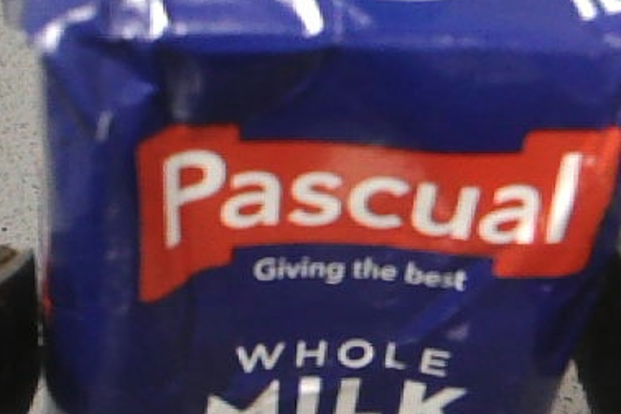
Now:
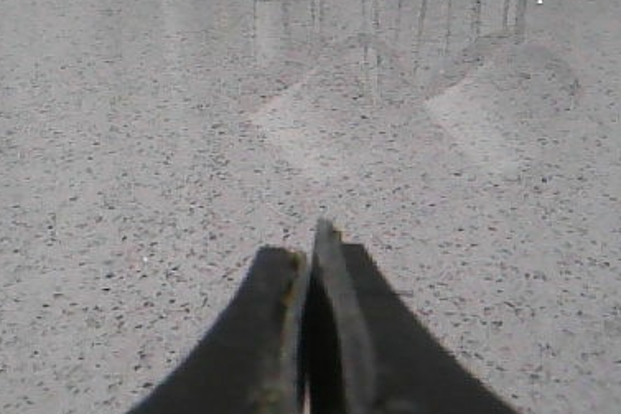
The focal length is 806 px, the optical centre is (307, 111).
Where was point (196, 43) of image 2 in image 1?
out of view
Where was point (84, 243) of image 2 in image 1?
out of view
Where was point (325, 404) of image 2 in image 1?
on the gripper
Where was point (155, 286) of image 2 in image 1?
out of view
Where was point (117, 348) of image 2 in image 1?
out of view
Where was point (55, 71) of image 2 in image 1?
out of view
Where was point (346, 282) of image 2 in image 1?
on the gripper
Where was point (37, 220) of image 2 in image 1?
out of view
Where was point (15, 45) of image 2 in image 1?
out of view
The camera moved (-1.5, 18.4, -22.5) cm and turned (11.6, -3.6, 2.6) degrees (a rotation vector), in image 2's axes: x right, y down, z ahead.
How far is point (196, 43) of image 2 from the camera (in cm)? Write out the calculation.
Match in image 1: out of view, so can't triangulate
Depth by eye ≈ 46.4 cm
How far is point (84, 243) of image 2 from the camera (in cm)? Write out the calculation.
Match in image 1: out of view, so can't triangulate
Depth by eye ≈ 27.6 cm
